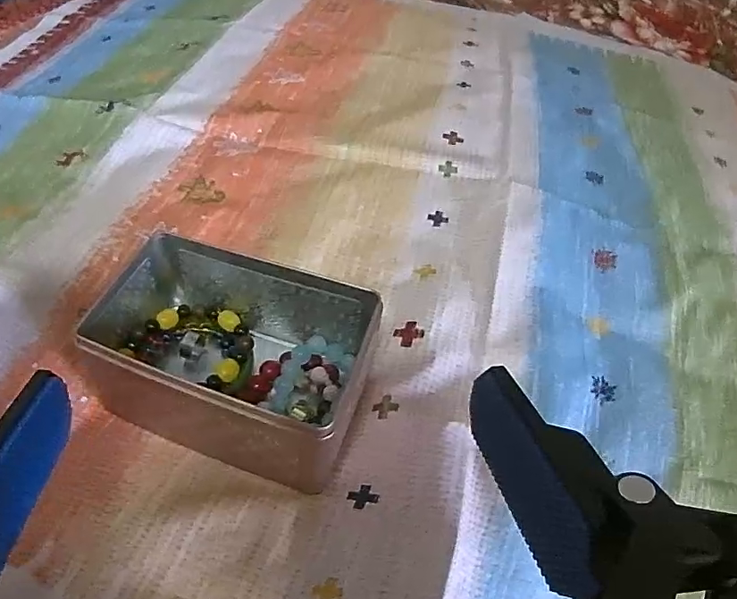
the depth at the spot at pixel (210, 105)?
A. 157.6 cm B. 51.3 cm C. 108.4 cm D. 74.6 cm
B
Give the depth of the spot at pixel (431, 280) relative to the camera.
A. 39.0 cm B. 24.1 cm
A
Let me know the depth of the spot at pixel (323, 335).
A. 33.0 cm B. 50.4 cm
A
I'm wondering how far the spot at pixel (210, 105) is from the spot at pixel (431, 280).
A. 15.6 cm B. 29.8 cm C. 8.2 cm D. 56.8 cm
B
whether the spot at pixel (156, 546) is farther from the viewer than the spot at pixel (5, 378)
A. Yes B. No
B
